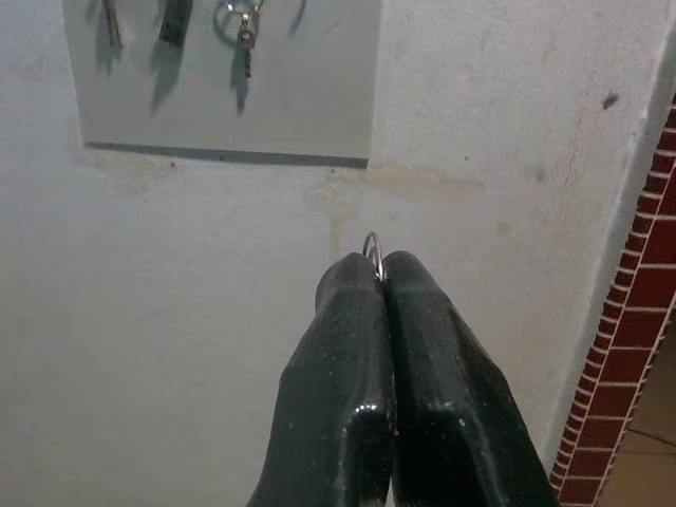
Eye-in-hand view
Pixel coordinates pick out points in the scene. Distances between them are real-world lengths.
Measure how far the point at (130, 18) and the point at (641, 49) are from each other. -> 18 inches.
Of the point at (606, 233) and the point at (130, 18), which sits deeper in the scene? -> The point at (606, 233).
What depth would a depth sensor at the camera report for the point at (662, 240)? -> 16 inches.
How far off is the point at (641, 49) from whoever took this picture? -> 15 inches.
Check whether the point at (256, 304) lies at a greater depth than the point at (462, 331). Answer yes or no. -> Yes.
